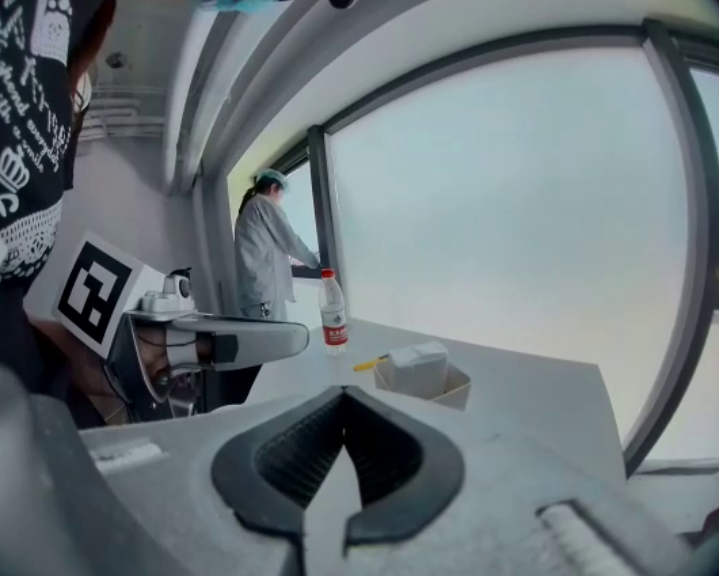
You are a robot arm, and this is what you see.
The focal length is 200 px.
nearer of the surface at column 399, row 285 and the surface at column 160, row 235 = surface at column 399, row 285
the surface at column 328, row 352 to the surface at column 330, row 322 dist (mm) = 84
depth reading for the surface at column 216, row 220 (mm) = 1832
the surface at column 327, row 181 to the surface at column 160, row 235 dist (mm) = 2073
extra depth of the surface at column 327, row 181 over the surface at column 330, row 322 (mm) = 613
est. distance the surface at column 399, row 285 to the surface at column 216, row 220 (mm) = 2033
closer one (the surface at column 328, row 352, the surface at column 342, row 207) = surface at column 328, row 352
